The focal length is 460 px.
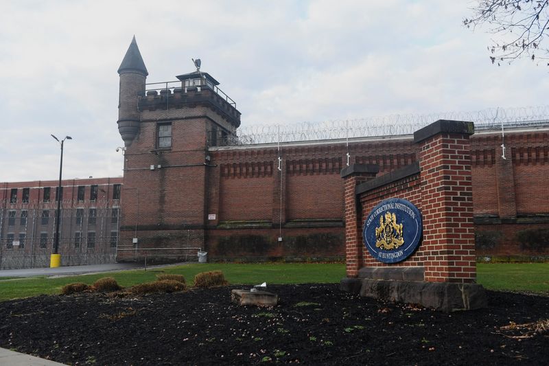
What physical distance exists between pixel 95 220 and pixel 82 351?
61352 mm

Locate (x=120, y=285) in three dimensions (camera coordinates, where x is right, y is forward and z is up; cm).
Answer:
(-441, 1313, -293)

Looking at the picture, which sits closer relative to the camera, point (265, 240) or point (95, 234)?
point (265, 240)

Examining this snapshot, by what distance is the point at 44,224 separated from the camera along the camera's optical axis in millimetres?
64812

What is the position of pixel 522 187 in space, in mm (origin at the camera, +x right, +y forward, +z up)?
(14231, 26328, -236)

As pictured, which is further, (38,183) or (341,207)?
(38,183)

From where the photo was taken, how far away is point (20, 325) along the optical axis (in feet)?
24.6

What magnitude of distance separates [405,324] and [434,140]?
285cm

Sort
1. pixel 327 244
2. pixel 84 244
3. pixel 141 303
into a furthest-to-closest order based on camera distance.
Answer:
1. pixel 84 244
2. pixel 327 244
3. pixel 141 303

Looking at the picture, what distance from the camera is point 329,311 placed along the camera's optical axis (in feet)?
22.7

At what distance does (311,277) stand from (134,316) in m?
9.08

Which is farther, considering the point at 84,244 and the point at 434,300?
the point at 84,244

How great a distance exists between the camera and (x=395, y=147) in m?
27.9

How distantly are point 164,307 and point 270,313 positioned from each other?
7.46ft

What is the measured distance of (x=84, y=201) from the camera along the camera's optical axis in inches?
2532

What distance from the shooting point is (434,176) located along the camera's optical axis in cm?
693

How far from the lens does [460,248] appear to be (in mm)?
6629

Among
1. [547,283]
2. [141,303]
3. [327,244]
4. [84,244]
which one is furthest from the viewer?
[84,244]

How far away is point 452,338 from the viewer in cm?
496

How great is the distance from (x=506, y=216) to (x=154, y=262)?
69.7 ft

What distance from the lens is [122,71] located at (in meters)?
32.1

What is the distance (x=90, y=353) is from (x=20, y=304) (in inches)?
189

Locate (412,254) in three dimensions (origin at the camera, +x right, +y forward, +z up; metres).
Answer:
(2.26, 7.50, -1.17)
